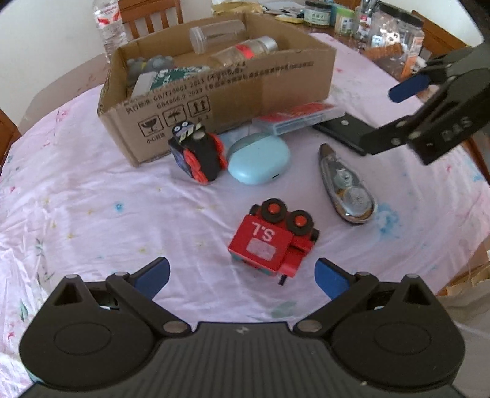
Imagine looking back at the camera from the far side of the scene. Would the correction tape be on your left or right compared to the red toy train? Left.
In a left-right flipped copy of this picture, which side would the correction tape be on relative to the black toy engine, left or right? Left.
